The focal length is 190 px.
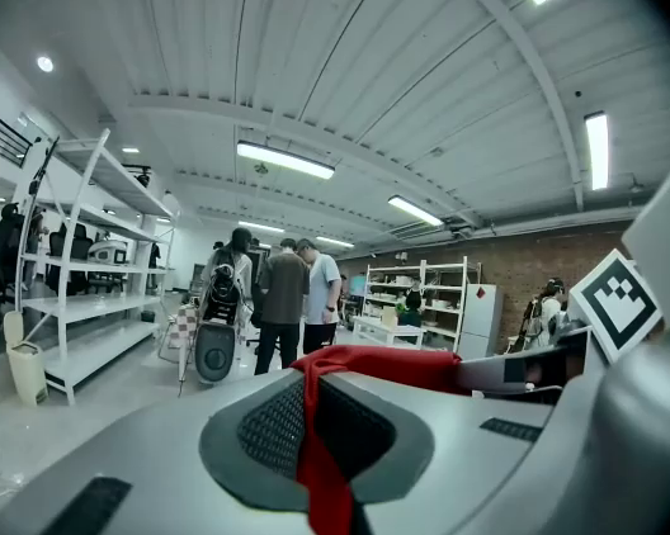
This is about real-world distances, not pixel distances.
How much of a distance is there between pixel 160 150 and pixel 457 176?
4338 mm

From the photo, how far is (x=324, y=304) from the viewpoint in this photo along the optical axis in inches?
69.05

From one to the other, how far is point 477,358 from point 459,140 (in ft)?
10.18

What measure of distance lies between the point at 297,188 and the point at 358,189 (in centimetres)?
110.6

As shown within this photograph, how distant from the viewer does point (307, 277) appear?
170.4 cm

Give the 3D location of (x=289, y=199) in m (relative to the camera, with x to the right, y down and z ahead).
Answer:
(-0.884, -1.387, 3.681)

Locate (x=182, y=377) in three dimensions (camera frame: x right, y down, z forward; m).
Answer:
(-1.381, 1.013, 1.256)

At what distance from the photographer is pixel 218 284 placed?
1.20m

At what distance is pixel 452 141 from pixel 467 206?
1706 mm

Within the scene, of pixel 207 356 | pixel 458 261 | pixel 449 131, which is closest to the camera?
pixel 207 356

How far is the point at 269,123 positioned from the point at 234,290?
1.68 meters

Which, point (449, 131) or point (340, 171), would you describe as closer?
point (449, 131)

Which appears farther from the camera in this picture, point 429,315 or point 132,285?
point 429,315

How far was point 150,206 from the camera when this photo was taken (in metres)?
1.68

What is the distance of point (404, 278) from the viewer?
14.539 ft

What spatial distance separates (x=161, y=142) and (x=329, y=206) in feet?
10.67

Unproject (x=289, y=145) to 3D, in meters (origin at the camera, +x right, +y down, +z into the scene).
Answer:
(-0.537, -1.590, 2.195)

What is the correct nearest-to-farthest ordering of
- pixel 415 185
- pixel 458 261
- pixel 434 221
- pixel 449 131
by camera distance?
pixel 449 131
pixel 415 185
pixel 434 221
pixel 458 261

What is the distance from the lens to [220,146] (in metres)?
2.15

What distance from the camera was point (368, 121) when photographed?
174.1 cm

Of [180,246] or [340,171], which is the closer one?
[340,171]

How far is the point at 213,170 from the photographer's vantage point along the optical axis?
2759 mm

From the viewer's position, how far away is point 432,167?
233.2cm
